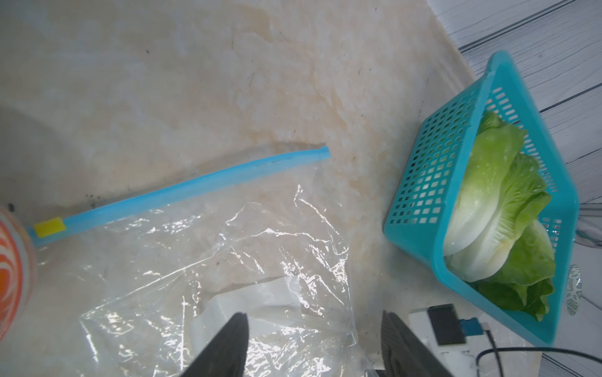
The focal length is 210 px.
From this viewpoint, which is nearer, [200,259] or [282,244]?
[200,259]

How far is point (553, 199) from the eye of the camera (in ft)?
1.169

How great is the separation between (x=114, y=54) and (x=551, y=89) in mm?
625

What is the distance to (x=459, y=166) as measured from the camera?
0.681 ft

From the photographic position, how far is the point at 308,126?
240 millimetres

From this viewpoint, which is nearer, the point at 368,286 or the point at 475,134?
the point at 475,134

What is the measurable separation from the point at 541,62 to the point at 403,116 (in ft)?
0.869

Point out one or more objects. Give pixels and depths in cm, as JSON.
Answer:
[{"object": "bag", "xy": [195, 244], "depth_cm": 18.8}]

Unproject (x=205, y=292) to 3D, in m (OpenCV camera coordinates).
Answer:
(-0.095, 0.079, 0.193)

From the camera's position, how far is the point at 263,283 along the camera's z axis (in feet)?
0.717

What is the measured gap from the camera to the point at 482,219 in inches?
9.89

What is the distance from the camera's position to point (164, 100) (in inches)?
6.92

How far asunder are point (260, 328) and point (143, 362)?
97 millimetres

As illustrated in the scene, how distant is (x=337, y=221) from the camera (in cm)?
26.0

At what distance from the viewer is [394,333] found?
0.079m

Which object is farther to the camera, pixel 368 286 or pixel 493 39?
pixel 493 39

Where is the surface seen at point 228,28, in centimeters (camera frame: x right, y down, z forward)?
(-7.5, -15.0, 19.7)

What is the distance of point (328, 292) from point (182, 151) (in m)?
0.209
